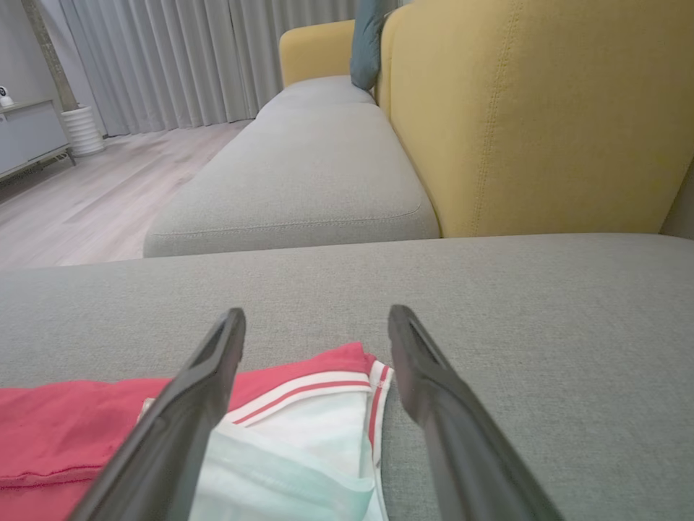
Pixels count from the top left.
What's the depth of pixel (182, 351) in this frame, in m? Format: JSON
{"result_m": 0.290}
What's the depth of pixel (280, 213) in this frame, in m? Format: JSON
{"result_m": 0.635}
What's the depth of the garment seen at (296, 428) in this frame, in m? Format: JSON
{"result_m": 0.211}
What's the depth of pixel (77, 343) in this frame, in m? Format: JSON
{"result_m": 0.309}
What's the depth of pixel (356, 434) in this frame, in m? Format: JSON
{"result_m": 0.205}
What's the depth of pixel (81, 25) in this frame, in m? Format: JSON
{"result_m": 3.158}
